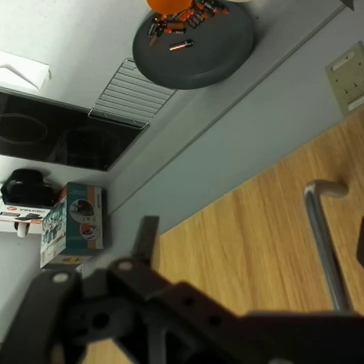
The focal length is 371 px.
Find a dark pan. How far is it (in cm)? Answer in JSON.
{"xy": [199, 50], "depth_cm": 80.9}
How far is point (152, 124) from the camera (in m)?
1.07
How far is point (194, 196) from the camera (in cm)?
95.3
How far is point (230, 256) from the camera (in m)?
0.26
